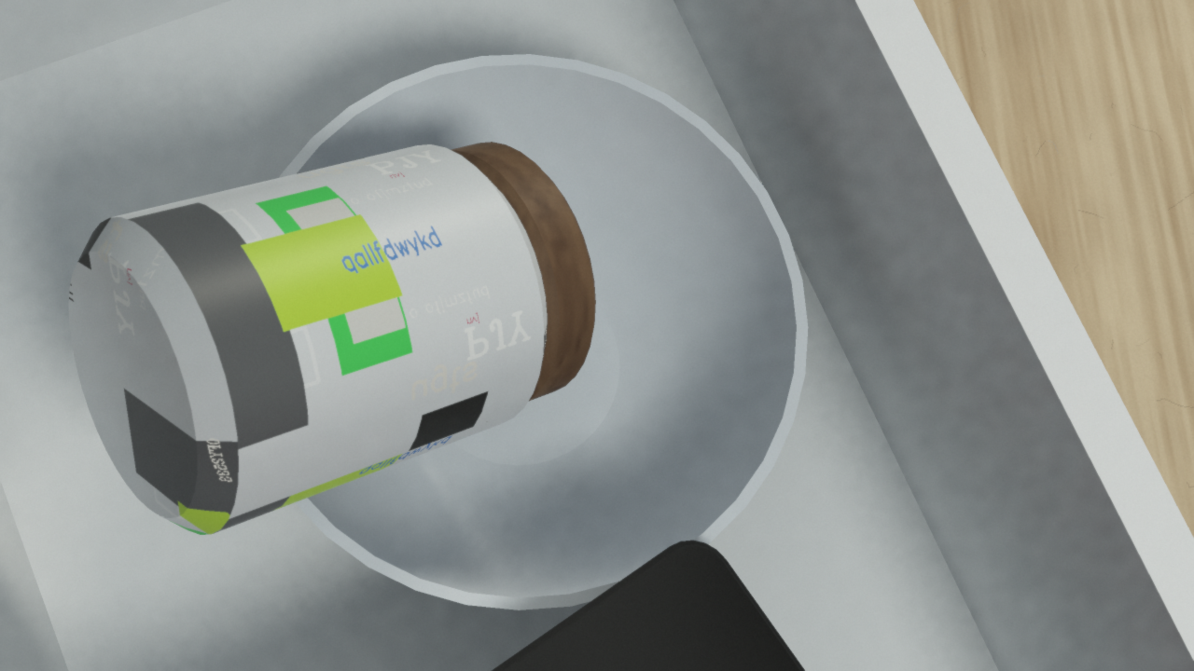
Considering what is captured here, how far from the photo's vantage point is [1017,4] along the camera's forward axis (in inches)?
19.23

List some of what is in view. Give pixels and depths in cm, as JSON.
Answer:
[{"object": "jar", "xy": [326, 325], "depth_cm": 31.7}]

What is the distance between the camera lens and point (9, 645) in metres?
0.363

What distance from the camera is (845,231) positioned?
0.413 m

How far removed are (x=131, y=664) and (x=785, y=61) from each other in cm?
23.9

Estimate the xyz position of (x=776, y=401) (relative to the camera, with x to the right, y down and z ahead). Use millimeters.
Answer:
(47, 17, 397)

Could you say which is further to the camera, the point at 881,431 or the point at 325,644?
the point at 881,431

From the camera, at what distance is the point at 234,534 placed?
1.390 feet

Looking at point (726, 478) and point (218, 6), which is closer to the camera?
point (726, 478)

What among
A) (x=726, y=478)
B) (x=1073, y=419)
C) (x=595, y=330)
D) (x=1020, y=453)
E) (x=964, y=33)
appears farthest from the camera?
(x=964, y=33)

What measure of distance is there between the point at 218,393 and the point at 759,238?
16.4 cm

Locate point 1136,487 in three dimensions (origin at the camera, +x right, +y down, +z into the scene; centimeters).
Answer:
(11.5, 3.3, 32.7)

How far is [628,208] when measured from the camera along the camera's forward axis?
438mm

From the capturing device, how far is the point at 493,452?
0.431 meters

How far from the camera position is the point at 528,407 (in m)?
0.435

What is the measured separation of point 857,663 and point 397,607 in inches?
5.09

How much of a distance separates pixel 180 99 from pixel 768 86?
0.569 ft

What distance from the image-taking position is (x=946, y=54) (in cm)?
48.2
